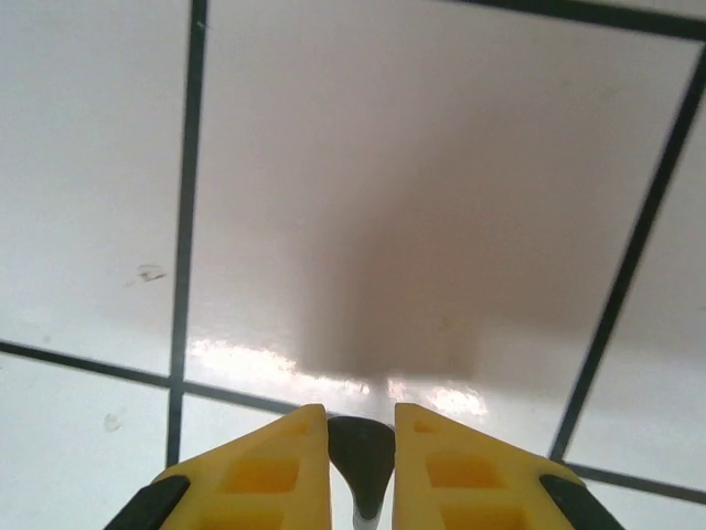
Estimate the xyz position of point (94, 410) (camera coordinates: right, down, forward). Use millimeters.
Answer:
(-72, 39, 120)

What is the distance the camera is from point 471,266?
0.321 feet

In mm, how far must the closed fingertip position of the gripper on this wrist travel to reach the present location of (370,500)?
16

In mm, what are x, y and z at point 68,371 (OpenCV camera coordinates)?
(-77, 28, 117)

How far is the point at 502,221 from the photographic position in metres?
0.094

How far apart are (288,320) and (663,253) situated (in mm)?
85

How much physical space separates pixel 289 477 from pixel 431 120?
2.83 inches

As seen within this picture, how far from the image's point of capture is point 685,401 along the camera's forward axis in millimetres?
102

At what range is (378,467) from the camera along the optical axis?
9.0 centimetres

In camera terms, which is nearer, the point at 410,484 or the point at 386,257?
the point at 410,484

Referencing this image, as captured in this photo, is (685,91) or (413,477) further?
(685,91)

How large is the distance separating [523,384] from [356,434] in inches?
1.72

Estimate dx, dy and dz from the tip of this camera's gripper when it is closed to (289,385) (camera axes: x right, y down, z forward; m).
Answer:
(-0.018, -0.005, 0.018)

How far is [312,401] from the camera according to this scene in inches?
4.42

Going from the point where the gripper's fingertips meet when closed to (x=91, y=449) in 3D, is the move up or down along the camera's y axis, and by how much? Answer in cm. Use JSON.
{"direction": "down", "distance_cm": 1.8}

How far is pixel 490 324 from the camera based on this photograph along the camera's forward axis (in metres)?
0.101

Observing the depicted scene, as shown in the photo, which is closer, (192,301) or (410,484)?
(410,484)

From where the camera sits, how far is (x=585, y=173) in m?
0.090

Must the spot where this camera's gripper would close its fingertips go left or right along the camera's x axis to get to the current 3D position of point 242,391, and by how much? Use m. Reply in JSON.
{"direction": "left", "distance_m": 0.031}

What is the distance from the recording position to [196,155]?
0.097 meters

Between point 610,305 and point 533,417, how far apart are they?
0.109ft

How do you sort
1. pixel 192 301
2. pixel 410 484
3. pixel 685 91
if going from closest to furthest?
pixel 410 484
pixel 685 91
pixel 192 301

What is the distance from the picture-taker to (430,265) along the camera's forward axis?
9.9 centimetres

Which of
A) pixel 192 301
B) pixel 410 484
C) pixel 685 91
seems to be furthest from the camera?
pixel 192 301

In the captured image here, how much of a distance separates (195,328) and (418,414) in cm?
6.0

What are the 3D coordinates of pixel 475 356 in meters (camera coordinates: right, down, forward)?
(0.029, 0.021, 0.104)

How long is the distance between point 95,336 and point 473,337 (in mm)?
97
